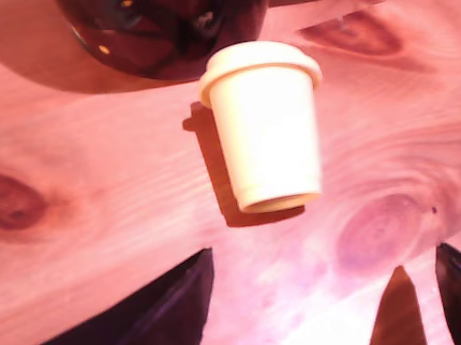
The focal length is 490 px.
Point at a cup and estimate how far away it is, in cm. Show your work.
Pixel: (255, 85)
Opposite edges: (260, 41), (260, 211)
Span in pixels = 211 - 41 = 170 px
True span ≈ 4.8 cm
Depth = focal length · true span / span in pixels = 490 · 4.8 / 170 = 13.8 cm
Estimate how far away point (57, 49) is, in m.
0.16
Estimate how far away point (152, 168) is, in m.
0.15
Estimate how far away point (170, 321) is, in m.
0.10
